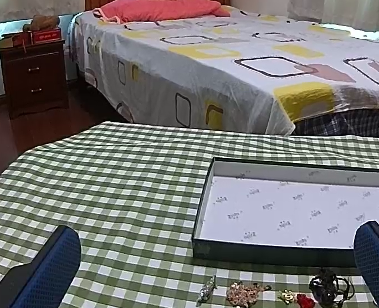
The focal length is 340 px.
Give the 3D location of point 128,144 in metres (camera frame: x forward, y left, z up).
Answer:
(0.712, 0.129, 0.020)

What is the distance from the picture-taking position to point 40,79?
212.0 cm

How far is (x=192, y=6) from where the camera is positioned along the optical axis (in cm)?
231.4

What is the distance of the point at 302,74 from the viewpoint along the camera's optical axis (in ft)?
3.210

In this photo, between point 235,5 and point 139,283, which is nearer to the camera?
point 139,283

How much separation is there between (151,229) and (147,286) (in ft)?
0.353

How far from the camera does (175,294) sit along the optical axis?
377 millimetres

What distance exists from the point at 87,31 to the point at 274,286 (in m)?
2.054

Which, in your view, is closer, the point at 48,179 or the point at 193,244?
the point at 193,244

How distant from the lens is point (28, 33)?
6.686ft

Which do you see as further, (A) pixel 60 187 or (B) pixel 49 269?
(A) pixel 60 187

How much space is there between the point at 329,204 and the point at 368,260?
1.497 ft

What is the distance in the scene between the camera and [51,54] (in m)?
2.081

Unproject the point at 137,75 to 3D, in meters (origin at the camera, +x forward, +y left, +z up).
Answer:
(1.431, 0.229, 0.337)

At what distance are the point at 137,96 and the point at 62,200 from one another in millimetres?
1000

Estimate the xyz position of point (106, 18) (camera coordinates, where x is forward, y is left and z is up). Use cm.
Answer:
(214.1, 58.1, 90.5)

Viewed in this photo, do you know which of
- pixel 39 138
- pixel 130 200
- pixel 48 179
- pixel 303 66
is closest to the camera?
pixel 130 200

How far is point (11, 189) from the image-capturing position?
1.820 ft

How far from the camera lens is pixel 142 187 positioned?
57.3 centimetres

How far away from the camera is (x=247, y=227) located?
0.481 m

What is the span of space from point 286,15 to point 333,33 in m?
0.715

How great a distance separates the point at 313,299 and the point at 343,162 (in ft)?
1.104

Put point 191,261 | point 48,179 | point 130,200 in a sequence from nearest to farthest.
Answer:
point 191,261, point 130,200, point 48,179
